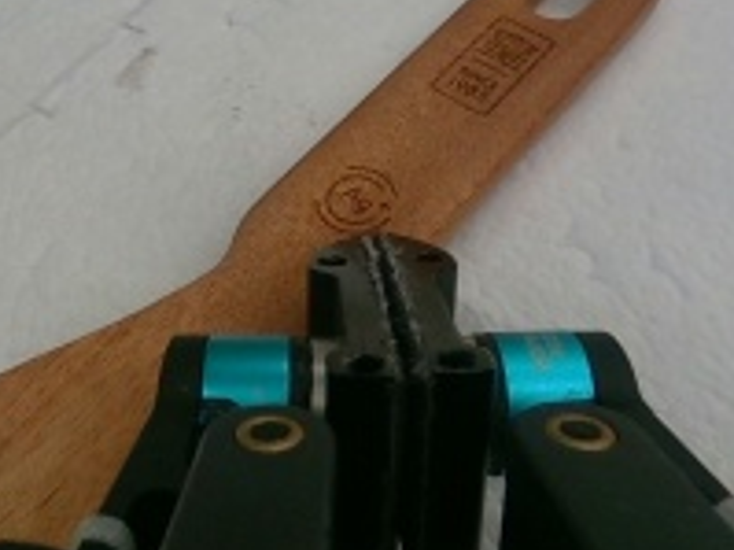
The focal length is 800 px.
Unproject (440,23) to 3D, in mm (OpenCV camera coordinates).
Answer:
(13, -45, 146)

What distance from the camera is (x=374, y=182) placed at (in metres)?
0.109

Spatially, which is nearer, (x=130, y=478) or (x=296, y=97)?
(x=130, y=478)

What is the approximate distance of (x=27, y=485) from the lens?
0.087 metres

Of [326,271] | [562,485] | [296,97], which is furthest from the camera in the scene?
[296,97]

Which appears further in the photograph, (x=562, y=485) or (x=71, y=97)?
(x=71, y=97)

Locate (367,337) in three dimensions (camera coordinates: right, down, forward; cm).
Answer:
(0.0, 0.6, 7.6)

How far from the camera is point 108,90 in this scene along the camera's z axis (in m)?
0.138

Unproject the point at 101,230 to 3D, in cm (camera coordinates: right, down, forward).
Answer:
(-4.2, -0.7, 12.3)

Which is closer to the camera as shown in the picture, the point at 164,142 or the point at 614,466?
the point at 614,466

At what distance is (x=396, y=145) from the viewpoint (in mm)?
115

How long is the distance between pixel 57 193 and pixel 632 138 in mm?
93

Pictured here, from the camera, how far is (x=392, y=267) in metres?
0.089

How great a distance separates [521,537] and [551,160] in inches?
3.01

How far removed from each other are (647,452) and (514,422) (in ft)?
0.034

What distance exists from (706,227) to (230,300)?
72 millimetres

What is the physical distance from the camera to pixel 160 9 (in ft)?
0.487

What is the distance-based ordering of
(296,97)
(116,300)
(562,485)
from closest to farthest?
(562,485), (116,300), (296,97)

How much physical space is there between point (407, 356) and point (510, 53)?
7.5 cm

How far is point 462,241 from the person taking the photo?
117mm

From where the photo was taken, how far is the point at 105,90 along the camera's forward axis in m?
0.138

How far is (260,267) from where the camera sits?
0.101m

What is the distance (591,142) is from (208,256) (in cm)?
6.4
